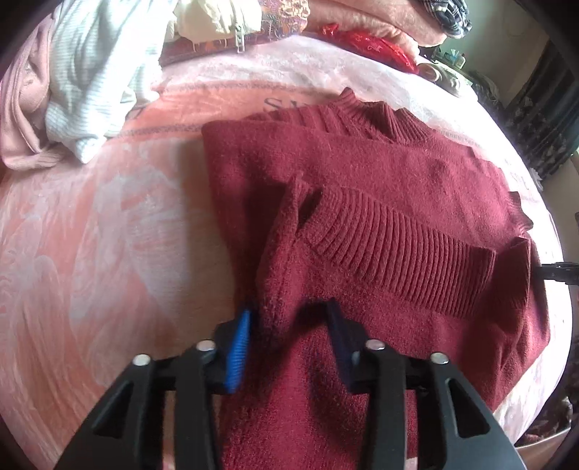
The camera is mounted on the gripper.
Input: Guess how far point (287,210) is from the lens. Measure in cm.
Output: About 13.4 cm.
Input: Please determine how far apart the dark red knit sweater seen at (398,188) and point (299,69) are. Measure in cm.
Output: About 28.5 cm.
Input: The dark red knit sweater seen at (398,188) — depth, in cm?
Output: About 18.2 cm.
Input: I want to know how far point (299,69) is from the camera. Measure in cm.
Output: About 29.3 cm.
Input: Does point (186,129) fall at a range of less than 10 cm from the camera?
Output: No.
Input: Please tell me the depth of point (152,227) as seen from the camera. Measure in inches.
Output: About 6.2 in.
